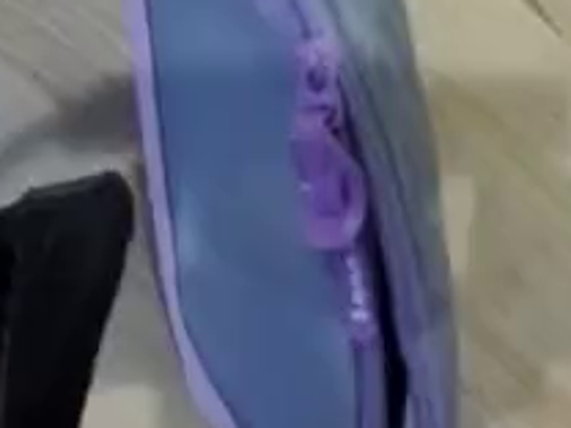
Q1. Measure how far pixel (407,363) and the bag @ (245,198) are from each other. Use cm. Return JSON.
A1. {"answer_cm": 6.2}

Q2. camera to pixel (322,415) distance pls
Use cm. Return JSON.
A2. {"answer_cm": 26.9}

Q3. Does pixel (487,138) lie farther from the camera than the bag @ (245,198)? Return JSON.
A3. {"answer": true}

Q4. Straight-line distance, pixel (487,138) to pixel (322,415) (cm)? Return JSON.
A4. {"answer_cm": 12.4}

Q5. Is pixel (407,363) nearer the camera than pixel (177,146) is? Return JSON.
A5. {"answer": true}

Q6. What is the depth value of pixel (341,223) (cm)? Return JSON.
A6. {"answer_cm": 23.3}

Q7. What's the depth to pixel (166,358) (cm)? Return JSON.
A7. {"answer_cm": 34.0}

